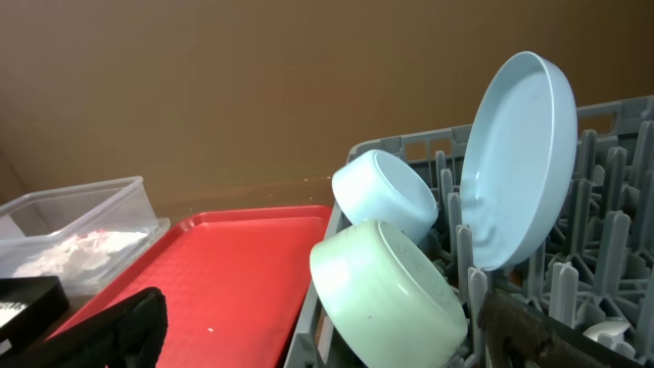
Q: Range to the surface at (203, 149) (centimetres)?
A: 69 centimetres
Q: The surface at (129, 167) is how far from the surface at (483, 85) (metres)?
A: 0.74 metres
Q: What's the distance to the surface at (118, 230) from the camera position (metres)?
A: 0.53 metres
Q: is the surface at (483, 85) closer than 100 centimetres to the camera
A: yes
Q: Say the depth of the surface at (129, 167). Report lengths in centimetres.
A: 75 centimetres
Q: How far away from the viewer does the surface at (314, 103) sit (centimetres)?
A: 60 centimetres
